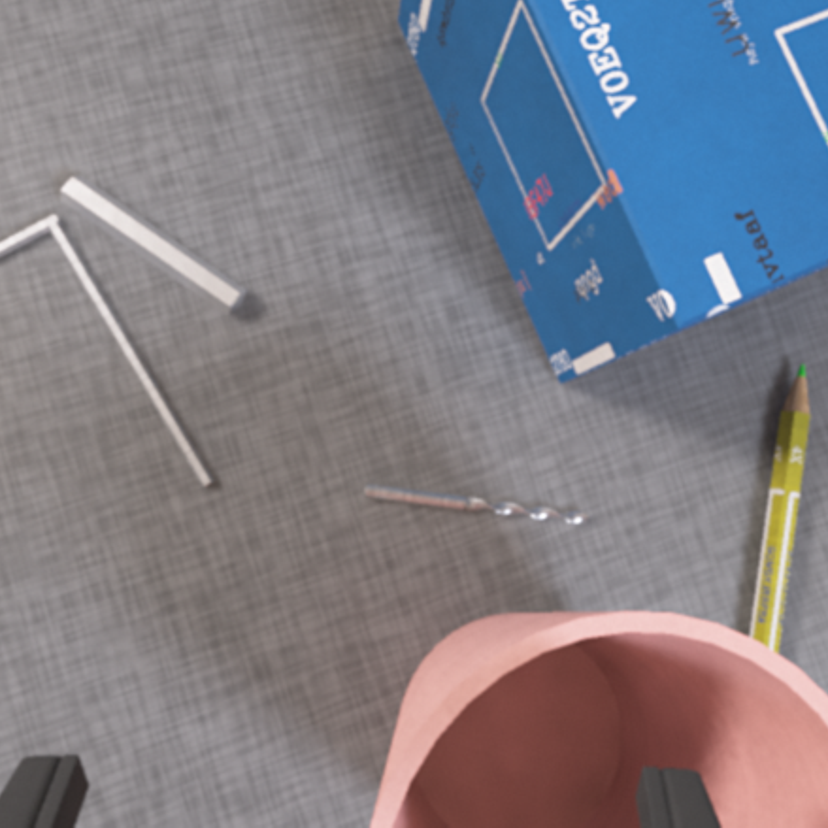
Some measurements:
Which way is the cup located at (613, 723) from the gripper, left or right?
Answer:
right
Which way is the driver bit located at (151, 244) from the gripper, left or right?
Answer:
left
Which way is the hex key located at (106, 315) from the gripper, left or right?
Answer:
left
Which way is the drill bit located at (468, 502) from the gripper, left or right?
Answer:
right
Which way is the pencil located at (781, 517) from the gripper, left or right?
Answer:
right
Which way is the point at (457, 261) from the gripper, left or right?
Answer:
right
How far is it from the fingertips to the box located at (723, 100)? In metres, please.
Answer:
0.125
What's the fingertip-to-target distance if the target is the point at (806, 613)? In metres, please.
Answer:
0.162
